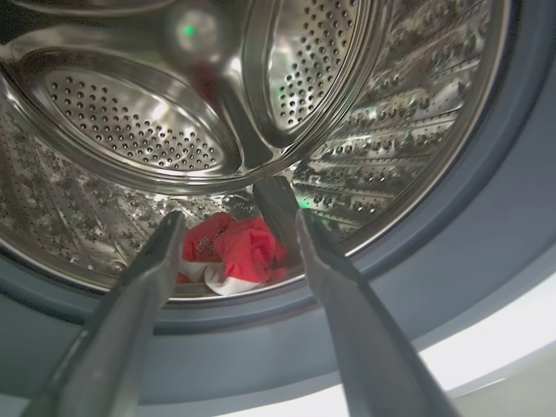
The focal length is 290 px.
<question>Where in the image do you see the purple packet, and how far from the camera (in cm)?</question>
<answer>The camera can't see the purple packet from here.</answer>
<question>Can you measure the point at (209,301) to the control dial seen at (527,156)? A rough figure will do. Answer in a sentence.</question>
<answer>I can't find the control dial in this picture.</answer>
<question>Find a red garment and give the pixel.</question>
<answer>(248,255)</answer>
